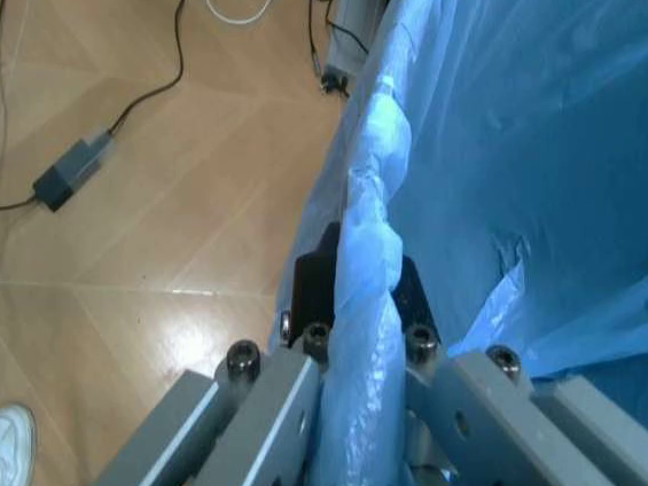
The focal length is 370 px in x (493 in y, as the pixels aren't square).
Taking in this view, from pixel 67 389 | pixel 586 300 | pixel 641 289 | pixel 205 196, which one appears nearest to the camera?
pixel 641 289

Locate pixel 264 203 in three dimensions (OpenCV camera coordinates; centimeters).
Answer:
(-14.2, -7.3, 90.0)

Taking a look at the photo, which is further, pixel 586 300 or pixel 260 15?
pixel 260 15

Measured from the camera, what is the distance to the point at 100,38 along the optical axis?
912 millimetres

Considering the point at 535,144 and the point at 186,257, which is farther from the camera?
the point at 186,257

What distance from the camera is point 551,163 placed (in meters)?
0.20

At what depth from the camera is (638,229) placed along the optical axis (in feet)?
0.61

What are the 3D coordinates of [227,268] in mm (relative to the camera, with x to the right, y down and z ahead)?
(-218, 43, 846)

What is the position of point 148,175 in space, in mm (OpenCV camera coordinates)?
(-407, -118, 858)

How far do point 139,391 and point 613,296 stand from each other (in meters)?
0.79

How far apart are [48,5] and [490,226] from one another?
1123 millimetres

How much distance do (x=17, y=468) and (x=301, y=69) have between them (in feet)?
2.94

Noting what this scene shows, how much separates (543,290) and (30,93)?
1.06 m

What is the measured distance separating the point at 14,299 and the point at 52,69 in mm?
417

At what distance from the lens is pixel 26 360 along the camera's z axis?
2.373 ft

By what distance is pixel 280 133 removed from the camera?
0.95m

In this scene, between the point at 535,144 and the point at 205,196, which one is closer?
the point at 535,144

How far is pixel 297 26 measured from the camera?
1.04 meters

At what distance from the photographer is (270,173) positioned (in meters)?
0.92

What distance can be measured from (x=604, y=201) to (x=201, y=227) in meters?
0.79

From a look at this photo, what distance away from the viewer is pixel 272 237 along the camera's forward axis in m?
0.88

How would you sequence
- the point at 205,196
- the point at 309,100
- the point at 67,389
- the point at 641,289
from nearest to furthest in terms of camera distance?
the point at 641,289
the point at 67,389
the point at 205,196
the point at 309,100

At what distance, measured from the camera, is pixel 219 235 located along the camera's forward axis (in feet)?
2.82
